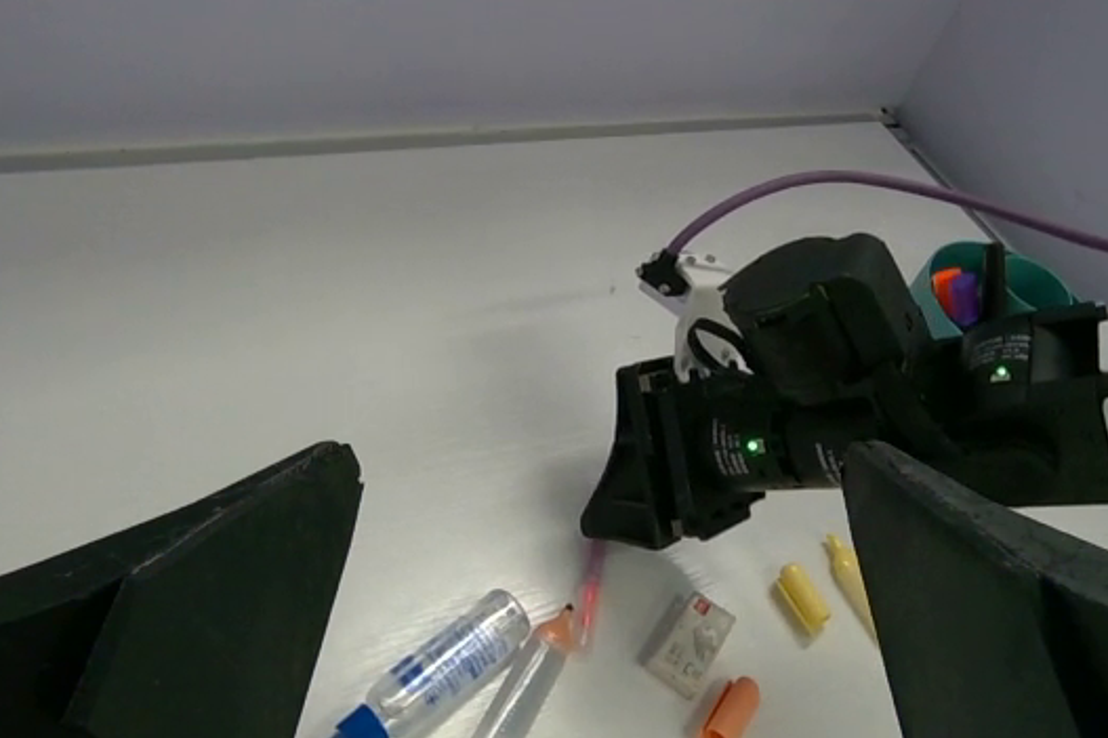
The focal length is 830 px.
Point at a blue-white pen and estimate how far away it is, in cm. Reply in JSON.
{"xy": [419, 682], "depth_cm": 41.2}
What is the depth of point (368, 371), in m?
0.543
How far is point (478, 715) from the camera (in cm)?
42.7
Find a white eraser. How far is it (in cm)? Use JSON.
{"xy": [686, 642], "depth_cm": 47.0}
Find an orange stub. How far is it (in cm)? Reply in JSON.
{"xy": [726, 711], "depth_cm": 44.8}
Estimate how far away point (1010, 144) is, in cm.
89.8
